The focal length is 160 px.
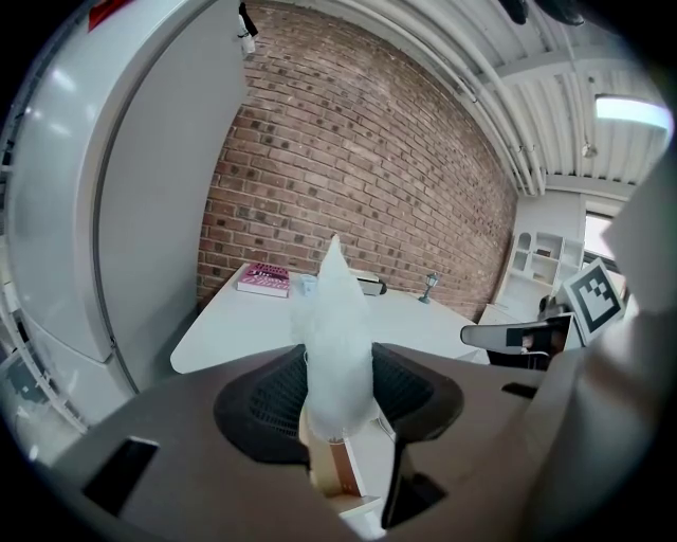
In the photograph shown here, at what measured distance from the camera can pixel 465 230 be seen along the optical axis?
1.201 meters

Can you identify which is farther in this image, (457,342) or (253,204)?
(253,204)

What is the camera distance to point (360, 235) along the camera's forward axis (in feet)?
2.811

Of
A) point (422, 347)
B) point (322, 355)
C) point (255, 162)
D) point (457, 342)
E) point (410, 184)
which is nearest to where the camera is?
point (322, 355)

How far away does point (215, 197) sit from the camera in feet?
1.859

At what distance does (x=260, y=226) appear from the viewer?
26.48 inches

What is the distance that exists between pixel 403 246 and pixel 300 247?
641mm

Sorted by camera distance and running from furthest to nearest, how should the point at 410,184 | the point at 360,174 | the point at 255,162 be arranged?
the point at 410,184, the point at 360,174, the point at 255,162

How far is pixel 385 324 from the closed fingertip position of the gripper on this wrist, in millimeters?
442

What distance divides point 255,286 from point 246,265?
289 mm

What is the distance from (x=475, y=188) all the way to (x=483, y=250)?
0.716 metres

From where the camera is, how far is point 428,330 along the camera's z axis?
1.739 feet

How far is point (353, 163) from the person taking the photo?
735mm

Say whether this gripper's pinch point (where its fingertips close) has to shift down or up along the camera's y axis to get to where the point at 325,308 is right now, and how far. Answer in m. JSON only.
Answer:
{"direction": "up", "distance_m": 0.032}

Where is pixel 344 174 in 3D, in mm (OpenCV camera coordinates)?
(32, -475, 735)

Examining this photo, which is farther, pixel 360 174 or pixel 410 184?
pixel 410 184

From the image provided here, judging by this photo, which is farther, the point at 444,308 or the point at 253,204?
the point at 444,308

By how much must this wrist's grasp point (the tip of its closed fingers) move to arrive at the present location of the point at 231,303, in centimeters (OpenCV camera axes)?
(-28.2, 3.6, 25.2)

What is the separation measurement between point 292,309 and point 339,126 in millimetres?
873

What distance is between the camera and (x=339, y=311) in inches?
3.31

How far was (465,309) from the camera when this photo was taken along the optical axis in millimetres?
1602

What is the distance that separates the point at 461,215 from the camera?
1.131 meters

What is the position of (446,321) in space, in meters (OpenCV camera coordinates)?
(0.539, 0.261, 0.682)

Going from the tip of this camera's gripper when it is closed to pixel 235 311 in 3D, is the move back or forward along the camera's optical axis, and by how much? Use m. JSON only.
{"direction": "forward", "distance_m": 0.227}

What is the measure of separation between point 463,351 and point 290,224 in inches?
33.93

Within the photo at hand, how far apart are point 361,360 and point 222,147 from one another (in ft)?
2.932

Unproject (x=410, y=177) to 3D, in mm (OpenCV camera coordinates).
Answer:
(453, -568, 867)
